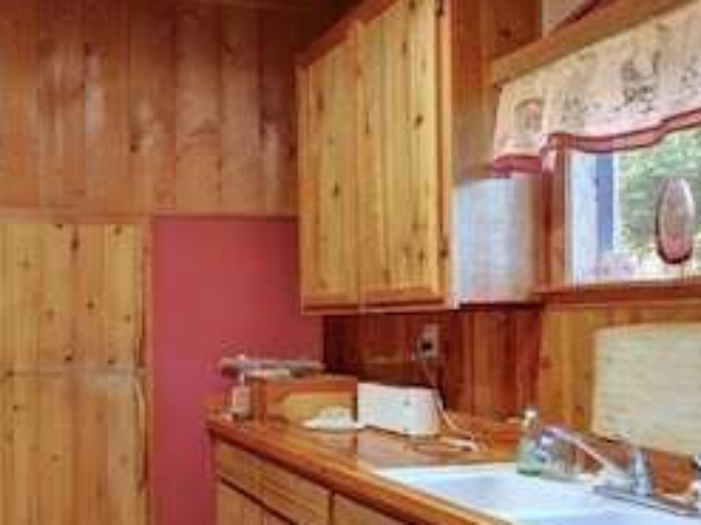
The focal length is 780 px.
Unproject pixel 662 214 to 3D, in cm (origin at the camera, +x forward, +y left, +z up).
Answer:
(219, -70, 10)

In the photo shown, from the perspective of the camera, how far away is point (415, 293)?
2.47 m

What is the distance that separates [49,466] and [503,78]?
210 centimetres

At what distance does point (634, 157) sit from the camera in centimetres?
240

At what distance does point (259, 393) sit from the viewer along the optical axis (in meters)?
3.01

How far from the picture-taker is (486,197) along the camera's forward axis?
2.44 meters

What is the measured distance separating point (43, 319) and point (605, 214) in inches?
77.4

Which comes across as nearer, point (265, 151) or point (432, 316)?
point (432, 316)

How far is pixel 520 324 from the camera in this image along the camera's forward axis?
2575mm

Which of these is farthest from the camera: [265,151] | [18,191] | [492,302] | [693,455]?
[265,151]

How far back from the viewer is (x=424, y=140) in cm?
247

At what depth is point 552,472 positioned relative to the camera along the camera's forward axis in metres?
2.07

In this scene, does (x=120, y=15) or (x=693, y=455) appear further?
(x=120, y=15)

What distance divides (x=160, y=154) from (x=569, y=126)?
1663mm

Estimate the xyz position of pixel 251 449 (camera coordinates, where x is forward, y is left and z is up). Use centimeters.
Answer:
(273, 35, -66)

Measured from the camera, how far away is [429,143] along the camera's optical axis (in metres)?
2.45

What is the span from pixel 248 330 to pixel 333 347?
41cm

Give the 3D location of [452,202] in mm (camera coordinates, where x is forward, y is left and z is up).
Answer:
(2386, -254, 159)

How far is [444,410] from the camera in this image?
2.82 m

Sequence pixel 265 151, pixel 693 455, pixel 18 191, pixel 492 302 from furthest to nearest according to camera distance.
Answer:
pixel 265 151 → pixel 18 191 → pixel 492 302 → pixel 693 455

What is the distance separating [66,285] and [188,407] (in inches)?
29.2

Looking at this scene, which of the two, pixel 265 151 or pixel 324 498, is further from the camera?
pixel 265 151

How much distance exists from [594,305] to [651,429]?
14.4 inches
